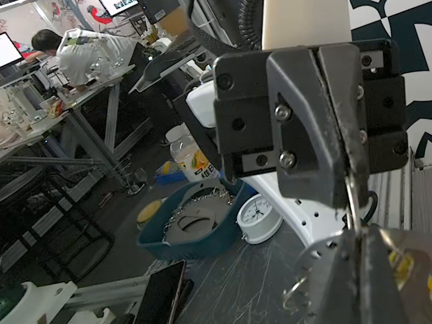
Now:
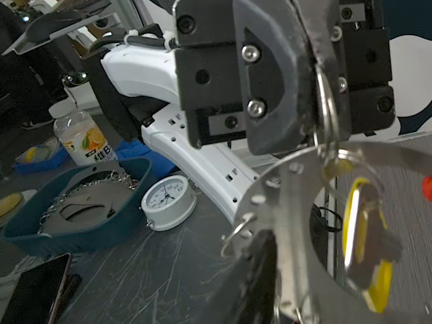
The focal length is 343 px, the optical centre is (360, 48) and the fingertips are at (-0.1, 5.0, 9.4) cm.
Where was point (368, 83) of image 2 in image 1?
[386, 127]
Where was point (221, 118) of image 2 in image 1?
[253, 157]
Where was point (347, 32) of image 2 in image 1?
[367, 84]
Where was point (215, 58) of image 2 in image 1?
[249, 108]
